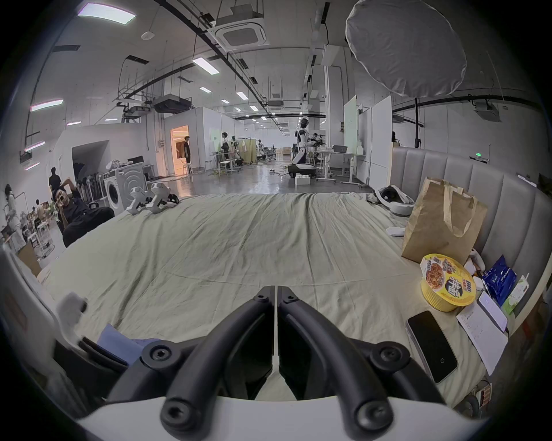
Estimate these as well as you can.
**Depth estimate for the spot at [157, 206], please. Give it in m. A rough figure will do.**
0.8 m

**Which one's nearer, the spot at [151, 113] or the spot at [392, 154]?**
the spot at [392, 154]

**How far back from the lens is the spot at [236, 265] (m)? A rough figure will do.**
0.4 m

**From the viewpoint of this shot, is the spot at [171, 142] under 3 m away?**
nope

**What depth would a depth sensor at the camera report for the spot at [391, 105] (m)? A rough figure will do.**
1.7 m

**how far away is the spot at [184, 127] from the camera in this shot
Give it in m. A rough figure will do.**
5.8 m

